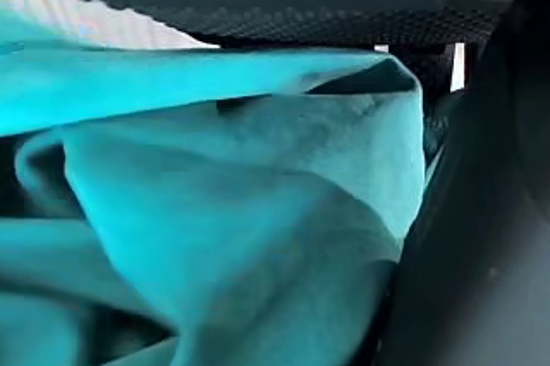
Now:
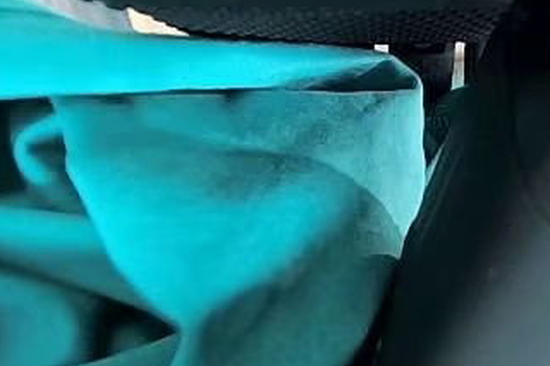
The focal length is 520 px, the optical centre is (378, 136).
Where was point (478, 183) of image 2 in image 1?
on the gripper
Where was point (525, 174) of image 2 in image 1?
on the gripper
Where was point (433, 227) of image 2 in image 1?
on the gripper
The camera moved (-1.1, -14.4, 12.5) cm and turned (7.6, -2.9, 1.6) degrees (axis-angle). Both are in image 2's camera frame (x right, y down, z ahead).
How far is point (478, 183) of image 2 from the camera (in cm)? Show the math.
Same point in image 1: it moves with the camera, so can't triangulate
Depth ≈ 7.0 cm
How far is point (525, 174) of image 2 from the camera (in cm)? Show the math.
Same point in image 1: it moves with the camera, so can't triangulate
Depth ≈ 6.3 cm
